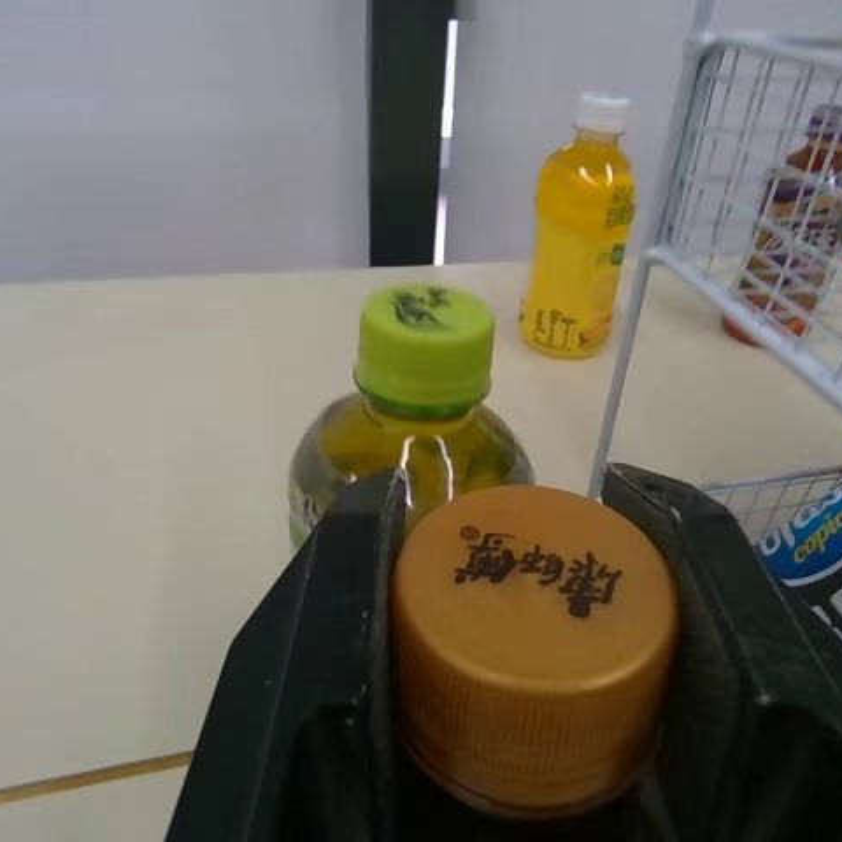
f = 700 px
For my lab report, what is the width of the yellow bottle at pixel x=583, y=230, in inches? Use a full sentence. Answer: A gripper closing on the yellow bottle at pixel x=583, y=230 needs an opening of about 2.3 in.
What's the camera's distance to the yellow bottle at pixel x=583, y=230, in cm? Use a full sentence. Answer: From the lens, the yellow bottle at pixel x=583, y=230 is about 41.6 cm away.
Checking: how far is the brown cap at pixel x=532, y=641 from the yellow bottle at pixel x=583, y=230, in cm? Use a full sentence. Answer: In the real scene, the brown cap at pixel x=532, y=641 and the yellow bottle at pixel x=583, y=230 are separated by 38.4 cm, point to point.
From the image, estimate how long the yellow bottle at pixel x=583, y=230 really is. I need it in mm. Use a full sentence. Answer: The maximum extent of the yellow bottle at pixel x=583, y=230 is roughly 158 mm.
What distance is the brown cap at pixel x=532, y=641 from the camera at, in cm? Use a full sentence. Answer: Along the camera's viewing axis, the brown cap at pixel x=532, y=641 is 6.5 cm out.
